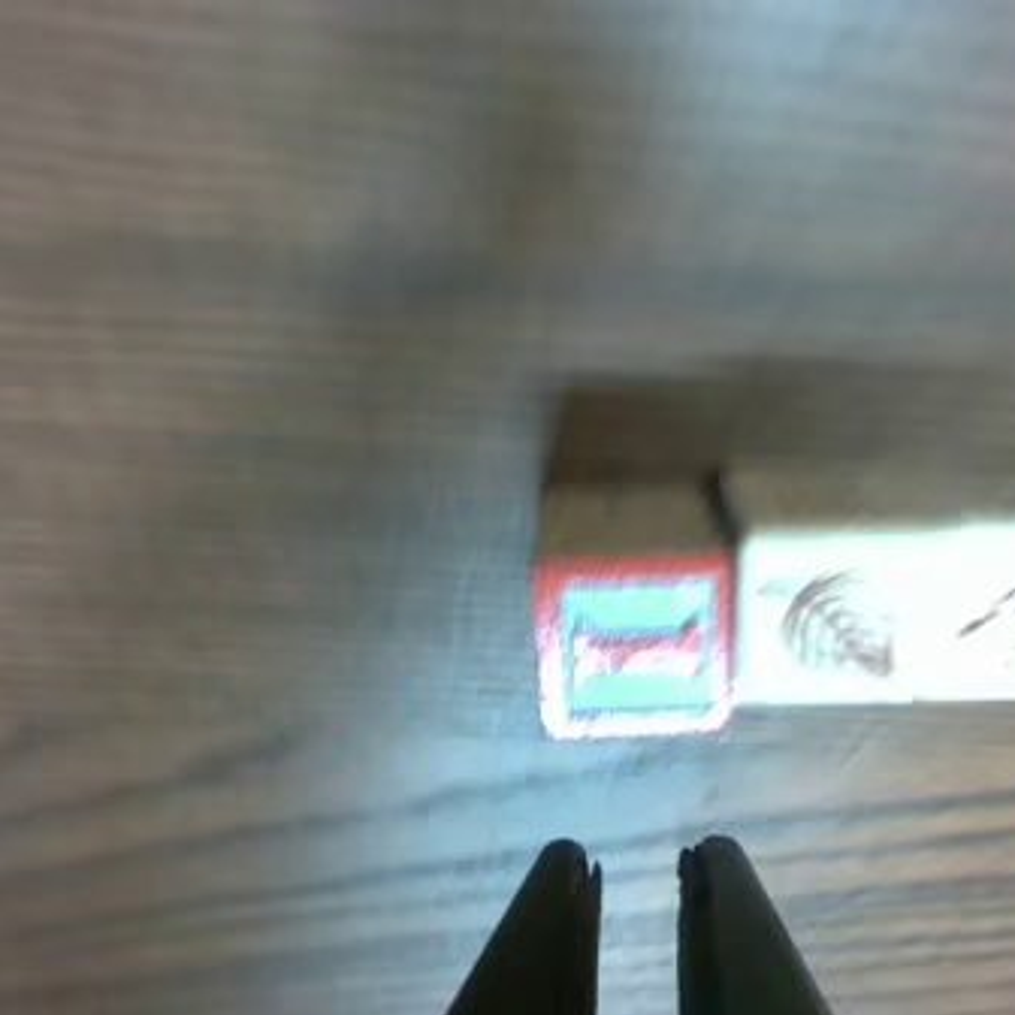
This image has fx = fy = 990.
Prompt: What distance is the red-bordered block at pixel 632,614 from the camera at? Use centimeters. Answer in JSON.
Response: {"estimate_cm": 14.5}

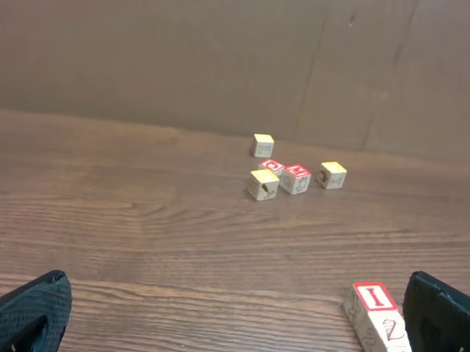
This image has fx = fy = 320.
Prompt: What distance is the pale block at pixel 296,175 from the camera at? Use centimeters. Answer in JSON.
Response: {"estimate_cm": 44.9}

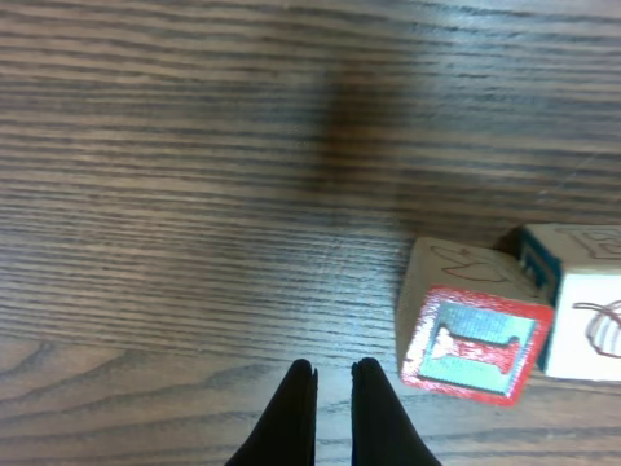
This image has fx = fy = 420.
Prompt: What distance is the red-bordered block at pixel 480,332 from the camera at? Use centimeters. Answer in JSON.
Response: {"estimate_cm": 9.6}

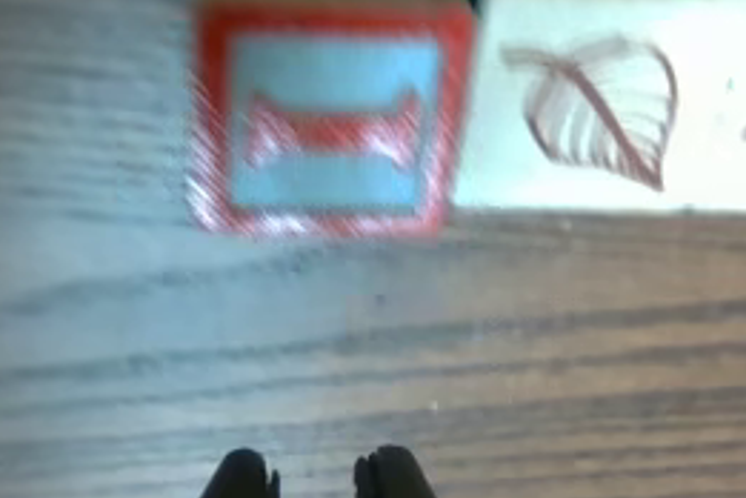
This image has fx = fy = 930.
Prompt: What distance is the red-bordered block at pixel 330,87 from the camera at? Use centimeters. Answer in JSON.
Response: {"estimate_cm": 9.9}

